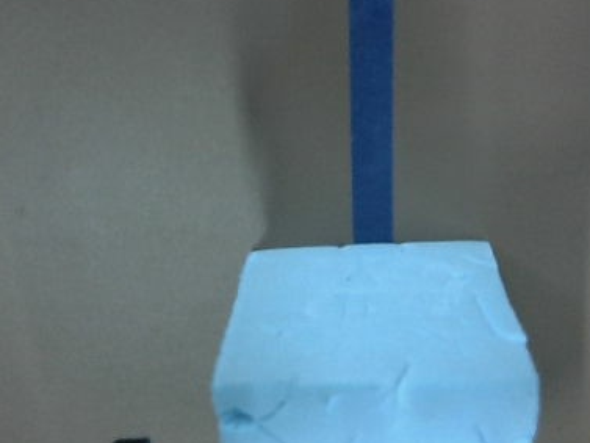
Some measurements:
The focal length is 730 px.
Q: depth of the spot at (19, 409)
Spell it out.
A: Twenty-one centimetres
Q: How far does the camera sit from the block at (374, 393)? Spell it out.
A: Thirteen centimetres
Q: what is distance of the spot at (284, 329) to the camera
Spell it out.
A: Fifteen centimetres
Q: camera to the spot at (82, 30) distance pls
Spell it out.
A: Seventeen centimetres
Q: Which is closest to the camera between the spot at (72, 437) and the spot at (310, 309)?
A: The spot at (310, 309)
Q: Checking: how far is the spot at (97, 252) from my camera right now? Spell it out.
A: Nineteen centimetres
Q: Determine whether the spot at (443, 354) is located at a distance greater than 6 centimetres from the camera. Answer yes or no.
A: Yes
